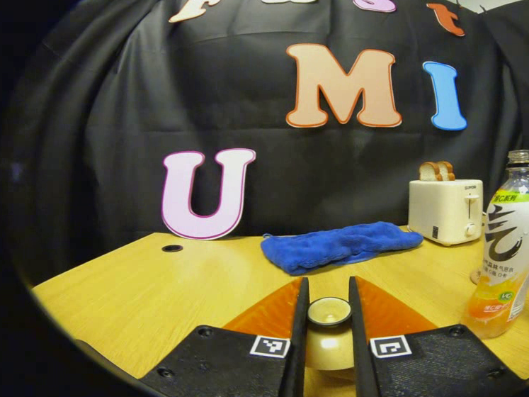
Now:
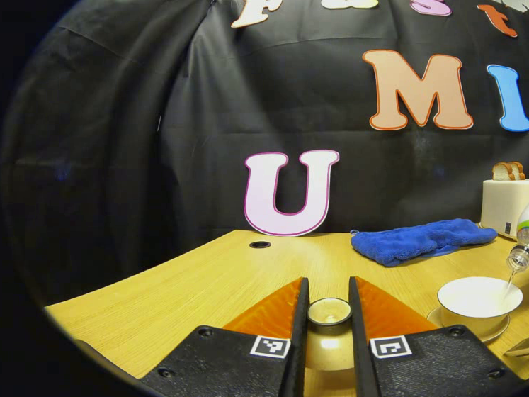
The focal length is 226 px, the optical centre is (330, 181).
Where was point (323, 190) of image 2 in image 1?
[237, 191]
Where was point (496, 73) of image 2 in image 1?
[432, 70]
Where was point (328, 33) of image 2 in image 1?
[259, 27]
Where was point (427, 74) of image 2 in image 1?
[354, 69]
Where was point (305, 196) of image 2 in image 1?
[219, 197]
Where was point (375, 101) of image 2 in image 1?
[294, 96]
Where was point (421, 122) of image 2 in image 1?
[343, 120]
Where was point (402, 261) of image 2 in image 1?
[309, 270]
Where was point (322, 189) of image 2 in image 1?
[237, 190]
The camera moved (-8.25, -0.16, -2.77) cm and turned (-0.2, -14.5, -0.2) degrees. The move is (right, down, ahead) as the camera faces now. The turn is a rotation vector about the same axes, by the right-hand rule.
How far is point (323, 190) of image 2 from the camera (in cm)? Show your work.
In image 1: (237, 191)
Lens distortion: too large to triangulate
Depth by eye: about 66.8 cm
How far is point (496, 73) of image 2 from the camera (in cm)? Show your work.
In image 1: (432, 70)
Lens distortion: too large to triangulate
Depth by eye: about 58.3 cm
